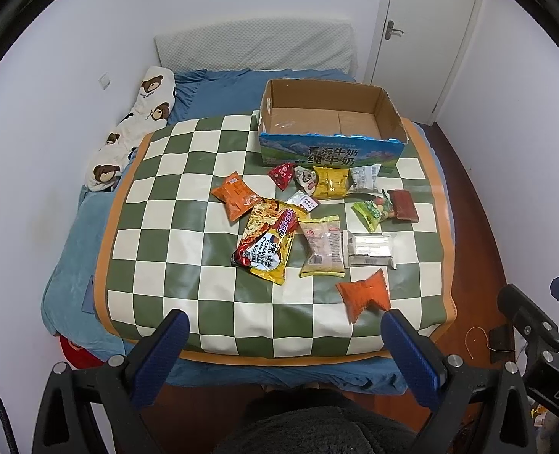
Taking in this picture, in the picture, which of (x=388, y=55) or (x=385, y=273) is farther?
(x=388, y=55)

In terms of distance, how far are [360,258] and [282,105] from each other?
1.287 feet

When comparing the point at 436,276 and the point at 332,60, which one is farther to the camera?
the point at 332,60

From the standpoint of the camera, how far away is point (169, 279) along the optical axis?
387mm

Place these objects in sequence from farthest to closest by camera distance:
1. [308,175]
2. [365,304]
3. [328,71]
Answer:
[328,71] → [308,175] → [365,304]

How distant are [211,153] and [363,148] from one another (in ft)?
1.050

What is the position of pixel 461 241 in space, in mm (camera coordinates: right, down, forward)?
(1235, 76, 1245)

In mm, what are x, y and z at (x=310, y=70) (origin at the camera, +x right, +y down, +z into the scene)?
(198, -1059, 1320)

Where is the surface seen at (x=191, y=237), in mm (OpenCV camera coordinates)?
(-164, 19, 416)

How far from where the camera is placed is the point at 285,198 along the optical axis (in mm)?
447

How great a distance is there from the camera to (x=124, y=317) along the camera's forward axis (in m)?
0.362

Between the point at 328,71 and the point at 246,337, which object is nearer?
the point at 246,337

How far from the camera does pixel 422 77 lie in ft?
4.682

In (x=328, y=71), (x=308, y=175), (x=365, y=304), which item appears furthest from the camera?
(x=328, y=71)

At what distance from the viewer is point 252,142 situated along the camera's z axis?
503 mm

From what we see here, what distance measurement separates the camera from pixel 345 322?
13.77 inches

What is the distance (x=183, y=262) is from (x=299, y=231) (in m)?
0.219

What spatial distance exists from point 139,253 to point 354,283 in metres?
0.404

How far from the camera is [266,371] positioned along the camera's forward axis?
0.479 meters

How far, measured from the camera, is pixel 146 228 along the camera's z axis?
418 millimetres

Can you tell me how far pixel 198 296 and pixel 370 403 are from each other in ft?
3.483

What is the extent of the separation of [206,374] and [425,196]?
0.654 m

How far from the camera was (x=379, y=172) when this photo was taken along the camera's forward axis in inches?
18.14
